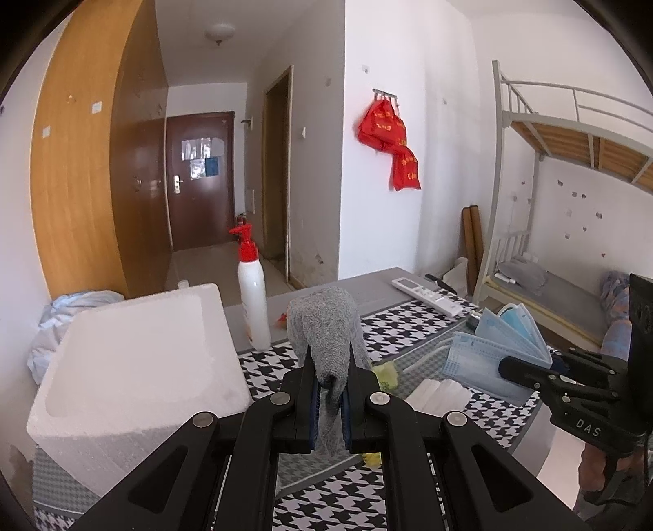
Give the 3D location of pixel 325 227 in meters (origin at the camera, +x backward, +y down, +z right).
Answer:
(-1.628, -0.372, -0.017)

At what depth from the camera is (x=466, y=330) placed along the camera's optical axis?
451 mm

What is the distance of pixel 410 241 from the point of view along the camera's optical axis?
184.0 cm

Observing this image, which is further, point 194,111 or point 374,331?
point 194,111

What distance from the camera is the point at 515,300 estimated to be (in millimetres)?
1195

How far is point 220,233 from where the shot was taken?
356.9cm

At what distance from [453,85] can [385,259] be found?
1701 mm

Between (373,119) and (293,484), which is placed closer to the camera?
(293,484)

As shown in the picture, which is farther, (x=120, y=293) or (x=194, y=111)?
(x=194, y=111)

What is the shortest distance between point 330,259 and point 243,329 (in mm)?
1253

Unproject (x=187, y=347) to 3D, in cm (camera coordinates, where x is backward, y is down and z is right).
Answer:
(-15.6, 4.5, -10.1)

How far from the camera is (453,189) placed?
1890 mm

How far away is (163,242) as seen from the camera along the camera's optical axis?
252.0 cm

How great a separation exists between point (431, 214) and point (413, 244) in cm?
30.1

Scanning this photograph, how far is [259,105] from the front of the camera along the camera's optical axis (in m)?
2.40

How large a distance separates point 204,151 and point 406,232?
120.84 inches

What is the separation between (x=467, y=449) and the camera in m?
0.05

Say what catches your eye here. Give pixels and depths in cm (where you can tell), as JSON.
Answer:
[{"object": "white foam box", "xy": [134, 368]}, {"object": "table", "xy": [412, 323], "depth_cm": 47.9}, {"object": "grey sock", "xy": [326, 339], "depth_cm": 9.6}]
